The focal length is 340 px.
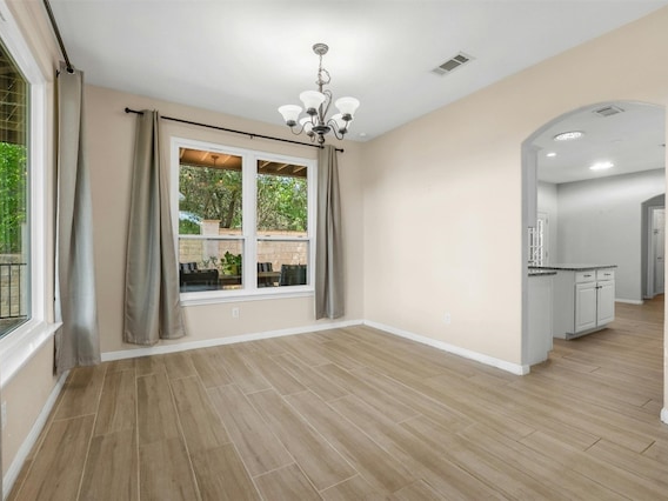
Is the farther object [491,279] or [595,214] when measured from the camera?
[595,214]

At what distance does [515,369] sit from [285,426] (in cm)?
224

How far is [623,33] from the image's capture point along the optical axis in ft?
8.23

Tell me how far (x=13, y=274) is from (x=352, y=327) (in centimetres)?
383

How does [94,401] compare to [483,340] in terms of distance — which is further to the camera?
[483,340]

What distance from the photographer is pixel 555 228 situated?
837 cm

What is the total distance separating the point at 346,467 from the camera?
1868 mm

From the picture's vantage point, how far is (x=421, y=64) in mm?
3058

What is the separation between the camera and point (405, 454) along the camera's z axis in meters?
1.97

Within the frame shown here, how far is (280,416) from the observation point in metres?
2.43

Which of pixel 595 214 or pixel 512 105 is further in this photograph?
pixel 595 214

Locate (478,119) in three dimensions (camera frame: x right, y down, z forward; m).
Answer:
(1.52, -1.39, 3.59)

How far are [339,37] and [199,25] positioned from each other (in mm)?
1056

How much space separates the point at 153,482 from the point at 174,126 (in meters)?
3.56

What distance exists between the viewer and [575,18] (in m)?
2.44

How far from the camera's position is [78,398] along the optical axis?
2.71 metres

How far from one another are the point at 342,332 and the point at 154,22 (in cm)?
392

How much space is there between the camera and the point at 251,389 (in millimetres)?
2891

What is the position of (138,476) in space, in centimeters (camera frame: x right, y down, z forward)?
(-103, 119, 180)

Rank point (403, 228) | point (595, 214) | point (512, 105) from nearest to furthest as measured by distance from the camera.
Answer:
point (512, 105)
point (403, 228)
point (595, 214)

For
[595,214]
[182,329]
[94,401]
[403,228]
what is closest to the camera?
[94,401]

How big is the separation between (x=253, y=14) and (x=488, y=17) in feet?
5.53

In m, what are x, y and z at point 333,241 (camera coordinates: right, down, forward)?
(-0.01, -0.13, 4.88)
